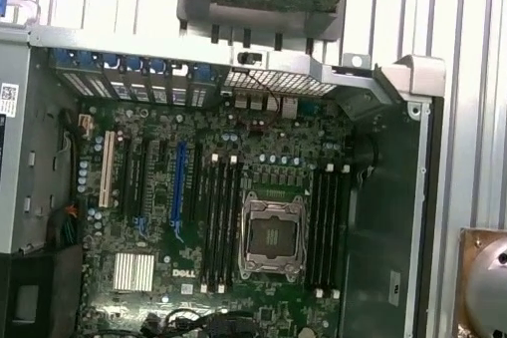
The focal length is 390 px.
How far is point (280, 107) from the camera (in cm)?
44.4
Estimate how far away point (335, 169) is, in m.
0.470
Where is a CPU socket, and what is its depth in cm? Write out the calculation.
Pixel: (272, 233)
Edges: (270, 272), (275, 201)
Apparent size = √((275 - 270)² + (272 - 201)²) = 71 px
Real size ≈ 8.3 cm
Depth = focal length · real size / apparent size = 390 · 8.3 / 71 = 45.6 cm
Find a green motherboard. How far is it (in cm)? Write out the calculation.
Pixel: (214, 210)
Edges: (80, 211), (343, 232)
Apparent size = √((343 - 80)² + (232 - 211)²) = 264 px
Real size ≈ 30.9 cm
Depth = focal length · real size / apparent size = 390 · 30.9 / 264 = 45.6 cm
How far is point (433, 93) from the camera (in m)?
0.328
